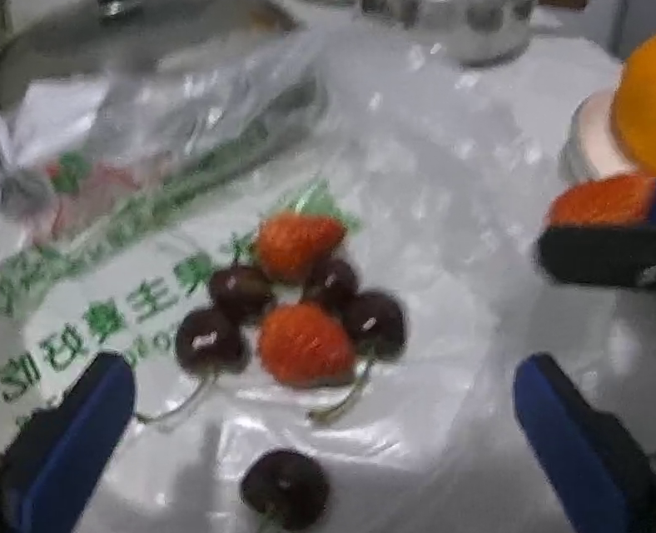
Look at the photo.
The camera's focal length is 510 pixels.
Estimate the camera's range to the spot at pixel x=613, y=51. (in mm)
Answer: It's 789mm away.
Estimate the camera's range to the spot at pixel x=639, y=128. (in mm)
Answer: It's 259mm away.
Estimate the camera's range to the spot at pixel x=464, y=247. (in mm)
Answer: It's 228mm away.
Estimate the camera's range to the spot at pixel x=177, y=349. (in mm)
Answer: It's 195mm away.
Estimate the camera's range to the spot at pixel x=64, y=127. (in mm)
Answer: It's 214mm away.
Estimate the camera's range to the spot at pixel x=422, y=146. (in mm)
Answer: It's 220mm away.
